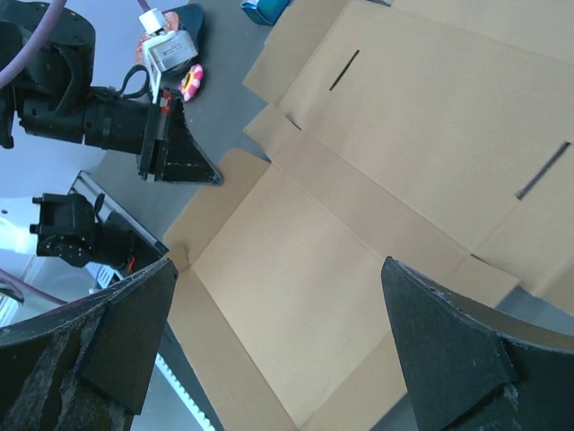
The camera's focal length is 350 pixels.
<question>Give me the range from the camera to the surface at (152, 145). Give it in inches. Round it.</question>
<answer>About 14 inches.</answer>
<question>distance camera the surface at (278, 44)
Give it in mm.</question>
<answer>About 503 millimetres.</answer>
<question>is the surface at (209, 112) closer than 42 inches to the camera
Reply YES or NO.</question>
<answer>YES.</answer>
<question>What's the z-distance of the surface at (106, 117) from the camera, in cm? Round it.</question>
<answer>About 34 centimetres.</answer>
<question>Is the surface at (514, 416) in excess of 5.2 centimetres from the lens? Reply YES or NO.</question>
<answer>YES.</answer>
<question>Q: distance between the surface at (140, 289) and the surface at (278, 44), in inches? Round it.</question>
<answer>About 19 inches.</answer>
